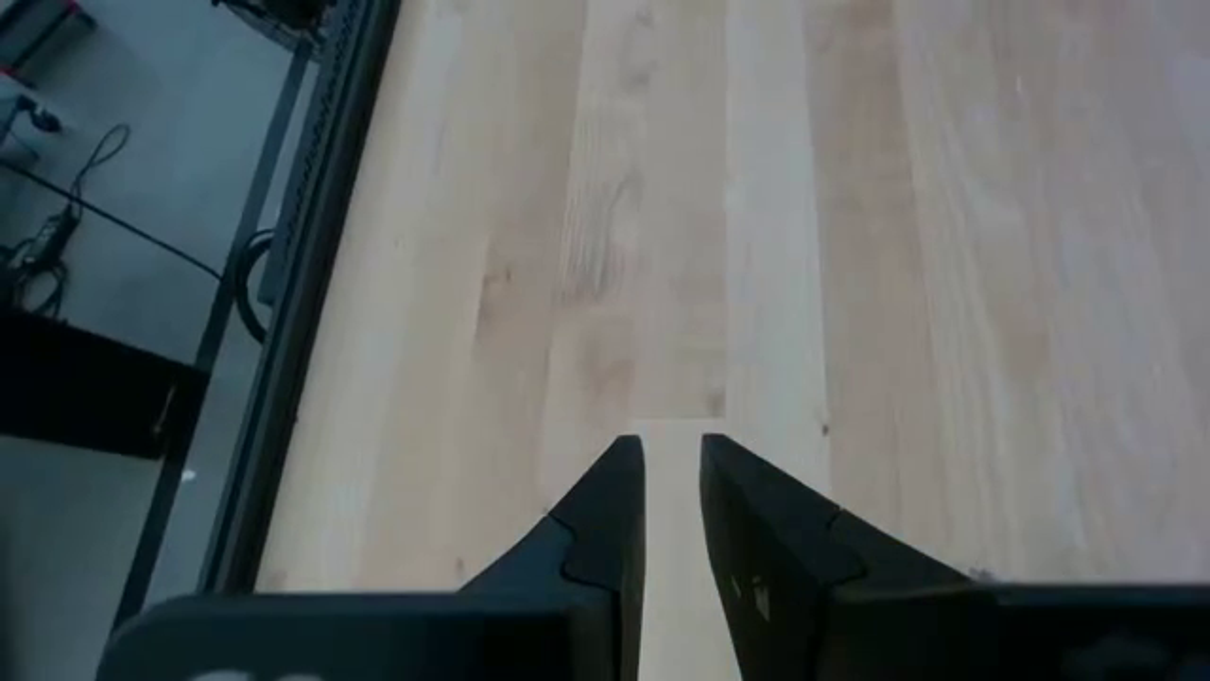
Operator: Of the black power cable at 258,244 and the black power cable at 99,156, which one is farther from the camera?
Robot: The black power cable at 99,156
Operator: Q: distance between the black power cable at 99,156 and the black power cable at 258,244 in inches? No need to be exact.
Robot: 48 inches
